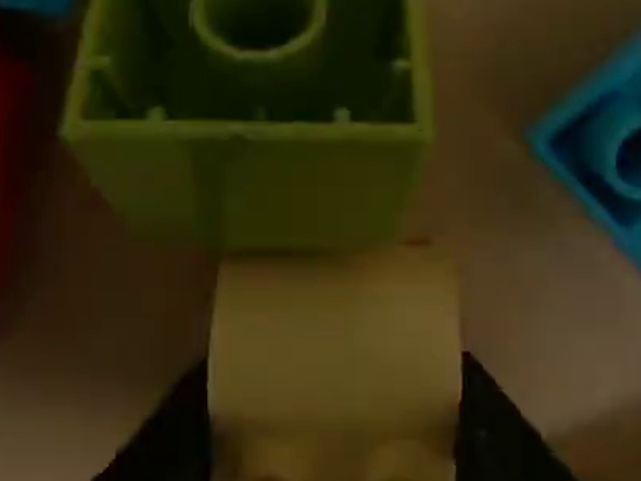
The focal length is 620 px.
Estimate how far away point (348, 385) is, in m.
0.07
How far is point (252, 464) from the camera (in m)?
0.07
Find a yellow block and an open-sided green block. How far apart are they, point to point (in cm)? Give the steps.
Yellow block: pixel (334, 336), depth ≈ 7.4 cm
Open-sided green block: pixel (247, 163), depth ≈ 5.4 cm
Gap in the image plane ≈ 2.2 cm
Depth gap = 7.4 − 5.4 = 2.0 cm
Total distance = √(gap in the image plane² + depth gap²) = √(2.2² + 2.0²) = 3.0 cm
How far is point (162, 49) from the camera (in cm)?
6.9
